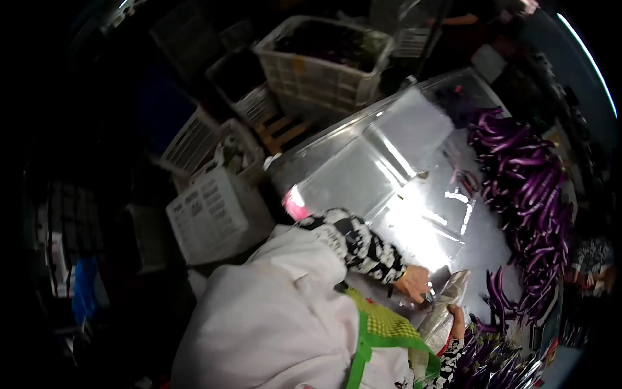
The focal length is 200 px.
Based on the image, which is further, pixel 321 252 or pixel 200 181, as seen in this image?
pixel 200 181

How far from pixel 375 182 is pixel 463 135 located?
414 mm

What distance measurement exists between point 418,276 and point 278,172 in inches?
18.31

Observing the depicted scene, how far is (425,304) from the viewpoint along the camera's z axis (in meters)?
0.478

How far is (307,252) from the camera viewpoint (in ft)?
0.661

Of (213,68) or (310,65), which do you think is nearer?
(310,65)

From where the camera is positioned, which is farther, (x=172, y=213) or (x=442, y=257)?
(x=172, y=213)

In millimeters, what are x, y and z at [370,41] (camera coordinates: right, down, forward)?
(263, -826, 823)

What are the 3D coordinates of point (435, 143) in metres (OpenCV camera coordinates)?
(0.376, -0.170, 0.572)

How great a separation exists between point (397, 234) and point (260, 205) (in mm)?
1004

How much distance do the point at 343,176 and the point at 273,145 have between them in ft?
3.213

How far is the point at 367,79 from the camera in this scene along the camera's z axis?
29.02 inches

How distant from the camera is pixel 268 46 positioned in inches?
34.06

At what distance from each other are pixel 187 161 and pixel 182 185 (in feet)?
0.733

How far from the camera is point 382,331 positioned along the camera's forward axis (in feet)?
0.691

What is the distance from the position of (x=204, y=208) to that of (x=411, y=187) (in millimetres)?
846

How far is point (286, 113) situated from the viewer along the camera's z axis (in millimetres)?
1314

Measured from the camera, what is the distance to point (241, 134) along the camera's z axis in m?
1.193

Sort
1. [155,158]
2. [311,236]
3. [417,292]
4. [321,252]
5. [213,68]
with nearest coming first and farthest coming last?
[321,252]
[311,236]
[417,292]
[155,158]
[213,68]

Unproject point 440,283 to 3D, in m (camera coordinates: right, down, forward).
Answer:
(0.370, 0.280, 0.498)

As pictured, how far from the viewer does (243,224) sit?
2.632 feet

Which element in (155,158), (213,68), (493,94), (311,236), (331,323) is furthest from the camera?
(213,68)

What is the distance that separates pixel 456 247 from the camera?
1.677 feet
